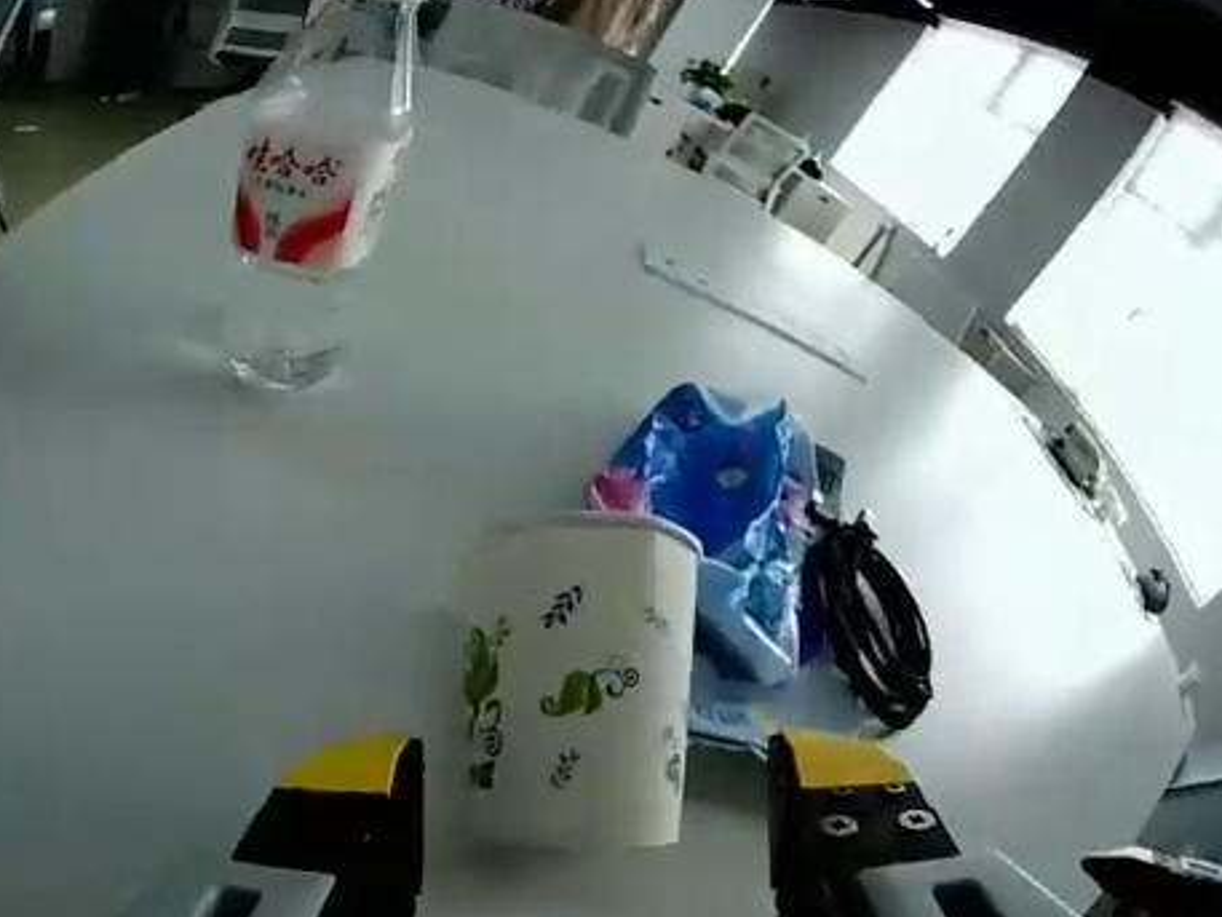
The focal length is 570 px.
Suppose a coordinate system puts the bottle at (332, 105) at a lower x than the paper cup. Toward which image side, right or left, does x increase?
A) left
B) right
B)
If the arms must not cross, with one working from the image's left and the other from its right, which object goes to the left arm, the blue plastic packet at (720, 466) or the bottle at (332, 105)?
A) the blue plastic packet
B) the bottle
B)
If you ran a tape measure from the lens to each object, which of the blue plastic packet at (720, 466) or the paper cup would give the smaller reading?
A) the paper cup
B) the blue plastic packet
A)
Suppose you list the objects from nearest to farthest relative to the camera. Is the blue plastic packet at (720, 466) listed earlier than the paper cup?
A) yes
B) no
B)
